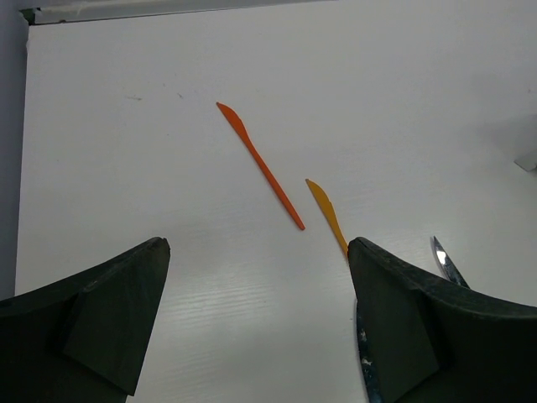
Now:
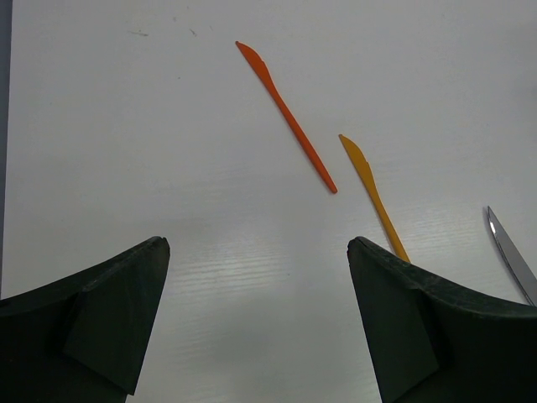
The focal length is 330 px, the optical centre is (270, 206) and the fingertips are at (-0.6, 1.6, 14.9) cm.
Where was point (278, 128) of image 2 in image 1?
[253, 175]
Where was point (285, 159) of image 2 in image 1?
[260, 201]
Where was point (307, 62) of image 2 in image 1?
[277, 118]
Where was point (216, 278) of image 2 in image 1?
[202, 307]
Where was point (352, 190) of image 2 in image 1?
[318, 227]
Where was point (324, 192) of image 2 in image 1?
[294, 229]
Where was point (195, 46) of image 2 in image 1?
[181, 107]
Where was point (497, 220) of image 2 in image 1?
[442, 248]
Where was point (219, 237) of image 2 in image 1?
[204, 271]
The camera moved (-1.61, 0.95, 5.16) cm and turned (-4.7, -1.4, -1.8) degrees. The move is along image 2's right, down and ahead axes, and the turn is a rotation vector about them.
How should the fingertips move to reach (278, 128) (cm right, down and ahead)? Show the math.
Match in image 1: (253, 175)
Lens distortion: small
Corrected for the turn = (253, 175) rotated by (4.7, 1.4, 1.8) degrees = (262, 147)
Disparity in y = 147 − 128 = 19 px
Pixels from centre = 147 − 206 = -59 px
Depth = (focal length × move down − pixels from centre × move ahead) / disparity = (330 × 0.95 − (-59) × 5.16) / 19 = (313.5 − (-304.44)) / 19 = 617.94 / 19 = 32.5 cm
Right of the camera = (x − centre x) × depth / focal length = (278 − 270) × 32.5 / 330 = 0.8 cm
Down from the camera = (y − centre y) × depth / focal length = (128 − 206) × 32.5 / 330 = -7.7 cm
Offset = (right, down, depth) − fingertips = (0.8, -7.7, 32.5) − (-0.6, 1.6, 14.9) = (1.4, -9.3, 17.6) cm
Between the fingers? no
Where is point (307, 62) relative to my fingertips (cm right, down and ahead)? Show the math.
Match in image 1: (277, 118)
Lens distortion: small
Corrected for the turn = (277, 118) rotated by (4.7, 1.4, 1.8) degrees = (289, 89)
Disparity in y = 89 − 62 = 27 px
Pixels from centre = 89 − 206 = -117 px
Depth = (focal length × move down − pixels from centre × move ahead) / disparity = (330 × 0.95 − (-117) × 5.16) / 27 = (313.5 − (-603.72)) / 27 = 917.22 / 27 = 34.0 cm
Right of the camera = (x − centre x) × depth / focal length = (307 − 270) × 34.0 / 330 = 3.8 cm
Down from the camera = (y − centre y) × depth / focal length = (62 − 206) × 34.0 / 330 = -14.8 cm
Offset = (right, down, depth) − fingertips = (3.8, -14.8, 34.0) − (-0.6, 1.6, 14.9) = (4.4, -16.4, 19.1) cm
Between the fingers? no
